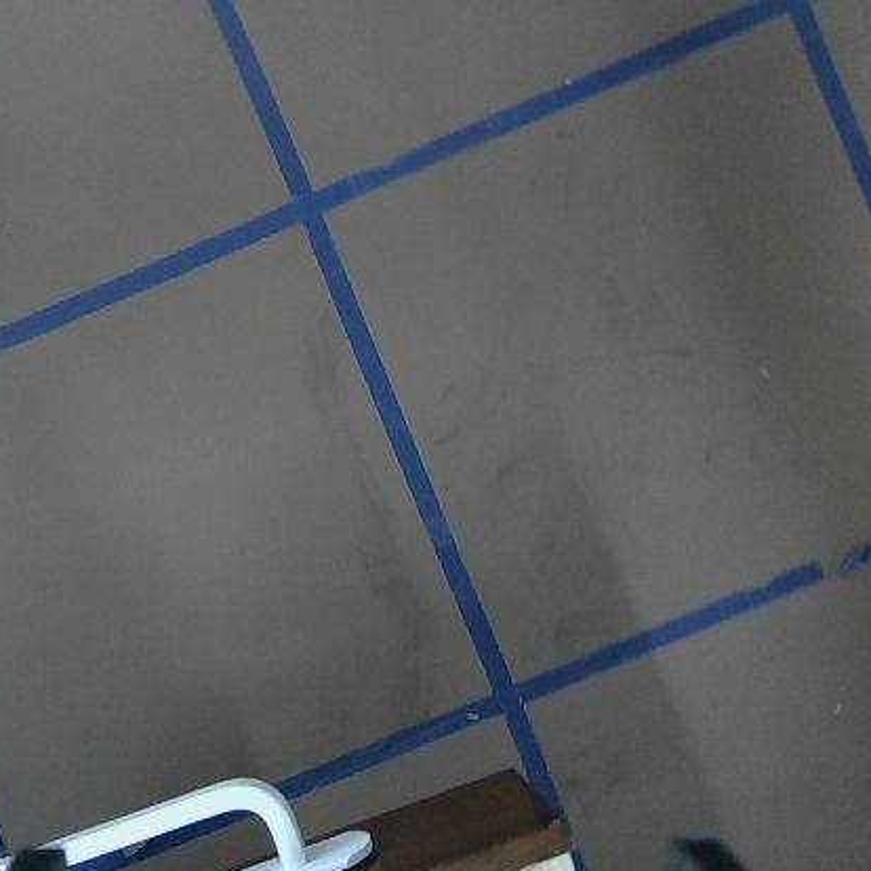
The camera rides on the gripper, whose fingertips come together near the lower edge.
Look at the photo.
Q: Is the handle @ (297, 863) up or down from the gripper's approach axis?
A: down
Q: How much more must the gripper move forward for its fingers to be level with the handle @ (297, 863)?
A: 13.7 centimeters
